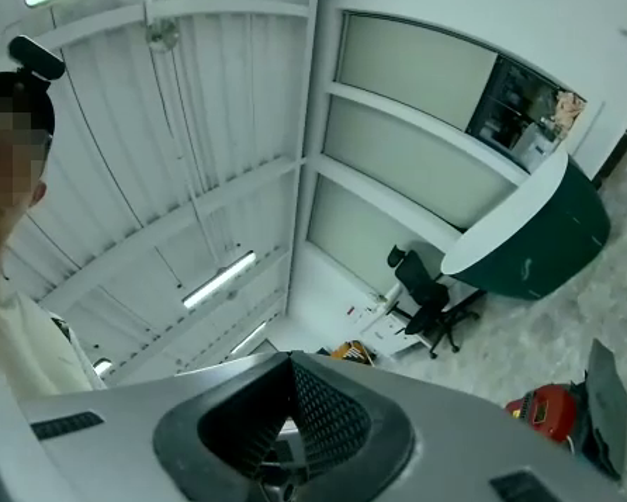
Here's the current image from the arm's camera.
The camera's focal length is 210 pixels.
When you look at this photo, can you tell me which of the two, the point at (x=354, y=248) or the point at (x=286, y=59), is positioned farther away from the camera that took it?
point at (x=354, y=248)

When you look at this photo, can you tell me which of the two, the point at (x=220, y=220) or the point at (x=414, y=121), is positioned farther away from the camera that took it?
point at (x=220, y=220)

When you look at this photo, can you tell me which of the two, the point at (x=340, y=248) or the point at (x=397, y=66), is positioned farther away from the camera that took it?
point at (x=340, y=248)

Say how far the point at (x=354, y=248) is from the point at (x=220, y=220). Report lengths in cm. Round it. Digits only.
206

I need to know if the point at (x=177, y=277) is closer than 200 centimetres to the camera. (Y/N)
N

